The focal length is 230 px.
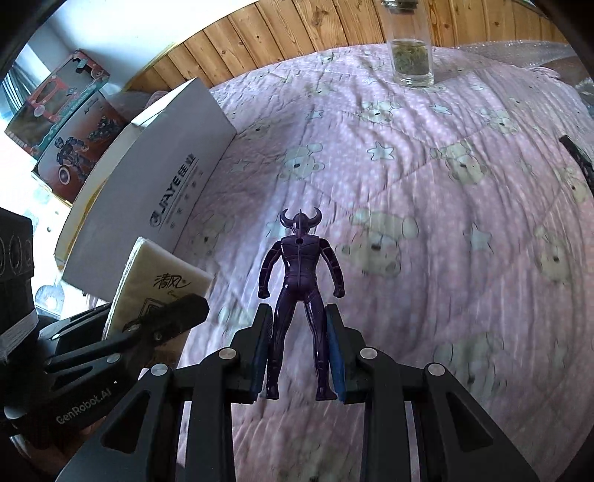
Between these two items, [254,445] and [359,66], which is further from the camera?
[359,66]

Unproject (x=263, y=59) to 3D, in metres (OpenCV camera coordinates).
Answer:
(-0.097, -0.552, 0.481)

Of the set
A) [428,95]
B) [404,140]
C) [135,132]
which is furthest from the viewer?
[135,132]

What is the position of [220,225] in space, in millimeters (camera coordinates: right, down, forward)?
(-92, -31, 264)

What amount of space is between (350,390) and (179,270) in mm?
120

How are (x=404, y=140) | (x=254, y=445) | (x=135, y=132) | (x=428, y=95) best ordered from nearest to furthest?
(x=254, y=445)
(x=404, y=140)
(x=428, y=95)
(x=135, y=132)

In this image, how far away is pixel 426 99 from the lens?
25.0 cm

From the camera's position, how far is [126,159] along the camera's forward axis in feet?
0.581

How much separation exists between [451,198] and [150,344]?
260mm

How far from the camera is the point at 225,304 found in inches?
8.44

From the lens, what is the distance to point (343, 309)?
0.176 m

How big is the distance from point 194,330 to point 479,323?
266 mm

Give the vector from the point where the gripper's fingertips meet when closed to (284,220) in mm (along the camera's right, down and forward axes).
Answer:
(-9, -58, 26)

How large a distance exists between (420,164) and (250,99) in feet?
1.296

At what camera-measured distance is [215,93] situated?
0.532m

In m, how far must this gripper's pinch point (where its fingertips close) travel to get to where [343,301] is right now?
0.062

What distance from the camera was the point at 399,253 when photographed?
0.179m

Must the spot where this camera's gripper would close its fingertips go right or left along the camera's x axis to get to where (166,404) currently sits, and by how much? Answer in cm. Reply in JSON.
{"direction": "left", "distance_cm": 4.1}

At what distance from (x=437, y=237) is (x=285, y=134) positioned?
248 millimetres

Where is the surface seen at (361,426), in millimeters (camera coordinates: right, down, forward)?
(49, 132, 129)

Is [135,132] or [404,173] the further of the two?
[135,132]

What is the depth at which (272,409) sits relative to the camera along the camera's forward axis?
0.512 ft

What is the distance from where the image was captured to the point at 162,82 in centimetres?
56.0

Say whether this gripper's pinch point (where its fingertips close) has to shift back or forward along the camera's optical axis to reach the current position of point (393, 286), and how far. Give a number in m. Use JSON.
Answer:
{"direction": "forward", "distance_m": 0.040}

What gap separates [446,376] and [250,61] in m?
0.762

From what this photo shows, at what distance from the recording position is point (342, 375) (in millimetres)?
70

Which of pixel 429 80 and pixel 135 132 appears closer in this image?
pixel 429 80
